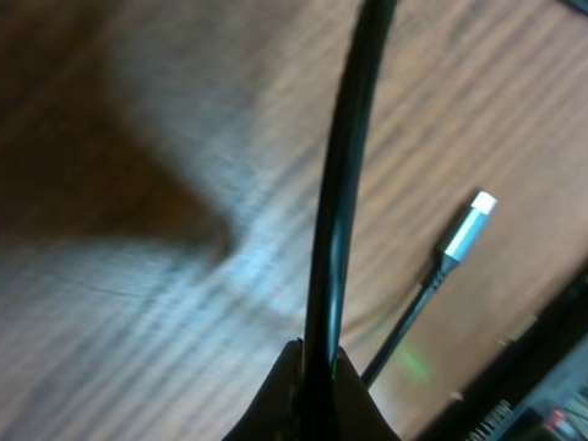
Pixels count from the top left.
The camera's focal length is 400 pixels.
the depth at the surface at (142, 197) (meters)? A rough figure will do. The camera is 0.09 m from the surface at (142, 197).
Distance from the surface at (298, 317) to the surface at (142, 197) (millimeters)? ~67 mm
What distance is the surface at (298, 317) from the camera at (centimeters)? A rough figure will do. The camera is 13 cm from the surface at (298, 317).
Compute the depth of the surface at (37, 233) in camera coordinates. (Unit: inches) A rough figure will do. Roughly 3 in.
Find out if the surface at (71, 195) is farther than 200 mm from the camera Nope
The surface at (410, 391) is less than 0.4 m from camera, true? Yep
